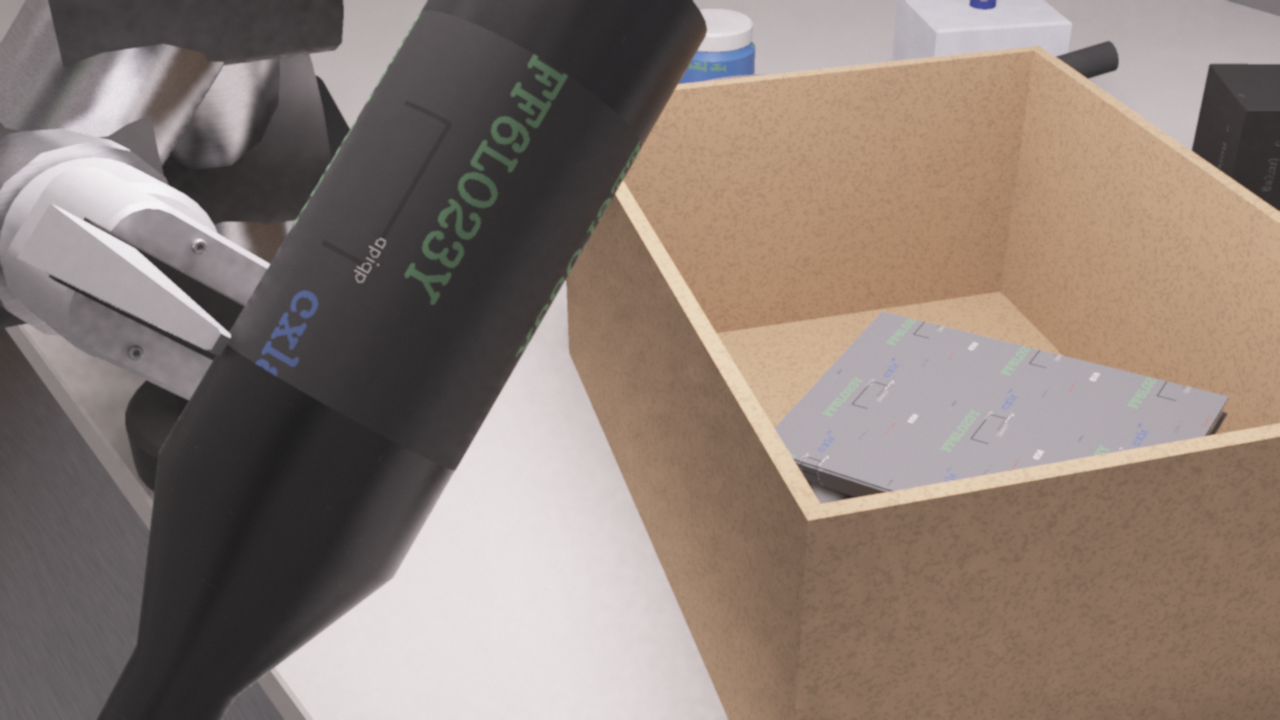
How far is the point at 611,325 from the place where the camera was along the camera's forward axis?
782 mm

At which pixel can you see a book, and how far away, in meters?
[973,410], 0.697 meters

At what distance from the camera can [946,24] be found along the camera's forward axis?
1106 millimetres

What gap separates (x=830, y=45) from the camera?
1.388 metres

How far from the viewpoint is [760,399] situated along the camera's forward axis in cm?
87.1

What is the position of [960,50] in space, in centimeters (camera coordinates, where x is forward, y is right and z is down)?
(110.7, 24.1, -23.3)

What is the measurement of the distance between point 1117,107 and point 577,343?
0.337 metres

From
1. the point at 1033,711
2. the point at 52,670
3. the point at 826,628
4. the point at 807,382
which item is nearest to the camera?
the point at 826,628

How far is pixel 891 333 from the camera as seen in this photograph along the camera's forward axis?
0.757 meters

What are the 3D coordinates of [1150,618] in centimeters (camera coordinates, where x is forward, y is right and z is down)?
(57.9, 20.1, 10.2)

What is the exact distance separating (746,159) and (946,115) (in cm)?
12.9

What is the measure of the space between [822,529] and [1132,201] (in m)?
0.394

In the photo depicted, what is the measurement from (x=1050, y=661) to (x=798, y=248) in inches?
15.56

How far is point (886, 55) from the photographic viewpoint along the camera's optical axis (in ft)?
4.476

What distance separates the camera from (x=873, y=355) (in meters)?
0.745

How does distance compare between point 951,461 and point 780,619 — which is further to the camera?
point 951,461

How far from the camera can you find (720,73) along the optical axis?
1085 mm

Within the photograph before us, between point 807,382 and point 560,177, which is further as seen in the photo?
point 807,382
